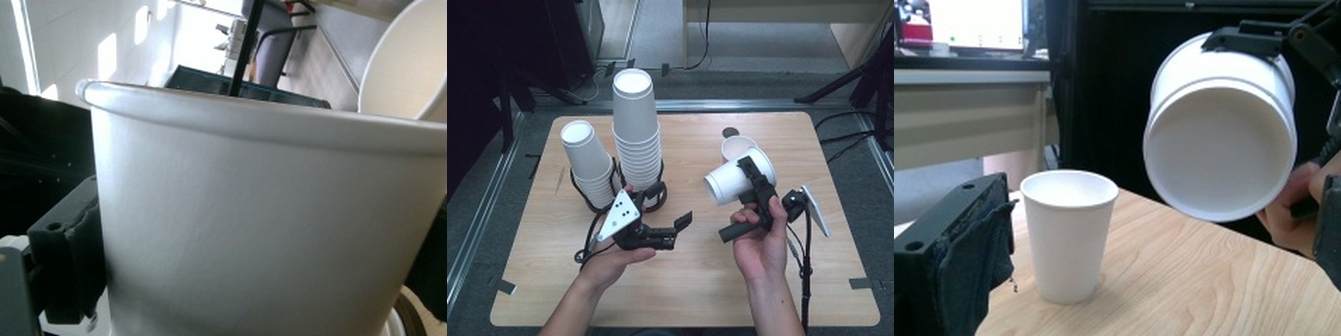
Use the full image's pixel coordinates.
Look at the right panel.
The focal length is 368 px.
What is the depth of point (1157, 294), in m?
0.38
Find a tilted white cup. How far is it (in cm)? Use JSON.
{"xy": [1221, 129], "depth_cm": 14.4}
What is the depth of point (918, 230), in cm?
7.2
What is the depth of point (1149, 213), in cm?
56.2
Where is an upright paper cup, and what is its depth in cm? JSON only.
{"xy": [1068, 234], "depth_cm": 31.3}
